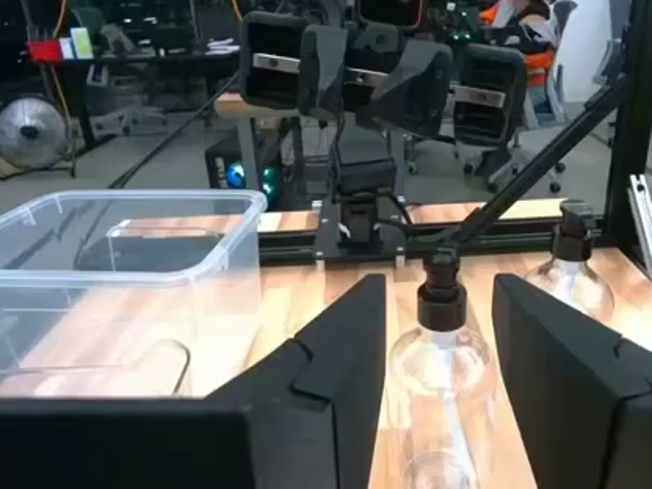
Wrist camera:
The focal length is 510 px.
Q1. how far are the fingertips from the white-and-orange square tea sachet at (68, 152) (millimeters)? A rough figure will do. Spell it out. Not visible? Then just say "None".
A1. None

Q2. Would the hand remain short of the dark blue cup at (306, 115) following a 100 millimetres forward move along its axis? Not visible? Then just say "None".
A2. None

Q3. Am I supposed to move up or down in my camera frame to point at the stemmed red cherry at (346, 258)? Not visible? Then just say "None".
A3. None

Q4. Along the gripper's forward direction, how far do the fingertips have left to the pump bottle at (439, 380) (millimeters)? A rough figure will do. Spell it out. Not visible? Then just say "None".
A4. One hundred fifty-eight millimetres.

